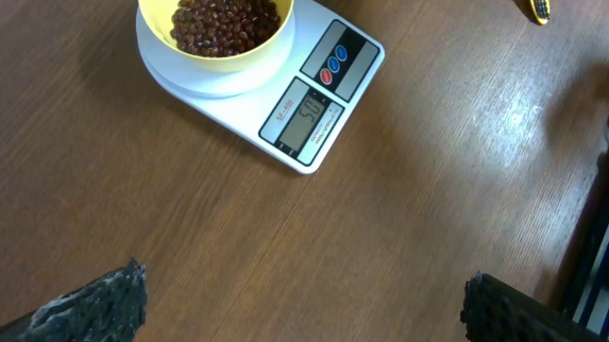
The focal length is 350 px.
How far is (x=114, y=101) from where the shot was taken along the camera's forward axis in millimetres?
333

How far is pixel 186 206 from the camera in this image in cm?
31.7

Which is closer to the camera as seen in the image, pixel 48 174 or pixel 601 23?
pixel 48 174

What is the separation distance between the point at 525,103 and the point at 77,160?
0.448m

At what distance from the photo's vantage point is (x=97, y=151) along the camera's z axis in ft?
1.060

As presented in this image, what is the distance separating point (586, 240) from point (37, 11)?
1.940 feet

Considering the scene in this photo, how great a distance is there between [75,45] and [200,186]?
192 millimetres

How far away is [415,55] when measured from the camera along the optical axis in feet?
1.176

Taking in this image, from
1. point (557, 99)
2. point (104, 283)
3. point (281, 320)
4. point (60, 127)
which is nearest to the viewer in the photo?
point (104, 283)

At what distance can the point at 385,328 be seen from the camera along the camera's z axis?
1.002 ft

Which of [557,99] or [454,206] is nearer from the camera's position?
[454,206]

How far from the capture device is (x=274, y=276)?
1.014 feet

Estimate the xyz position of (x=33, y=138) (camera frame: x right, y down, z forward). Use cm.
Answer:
(-25.2, -3.0, 32.2)

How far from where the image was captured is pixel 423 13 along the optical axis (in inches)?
14.52

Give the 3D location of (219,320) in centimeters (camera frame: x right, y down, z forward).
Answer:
(-7.3, 12.9, 30.0)

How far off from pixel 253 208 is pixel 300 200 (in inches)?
1.72

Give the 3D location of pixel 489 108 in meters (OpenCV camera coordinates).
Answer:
(0.192, -0.064, 0.351)

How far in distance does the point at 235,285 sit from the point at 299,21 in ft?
0.829

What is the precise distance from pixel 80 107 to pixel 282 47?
0.661ft

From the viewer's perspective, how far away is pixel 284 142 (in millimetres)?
313

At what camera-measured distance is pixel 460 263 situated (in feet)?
1.049

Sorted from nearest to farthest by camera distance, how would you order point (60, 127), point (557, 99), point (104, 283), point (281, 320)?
point (104, 283)
point (281, 320)
point (60, 127)
point (557, 99)
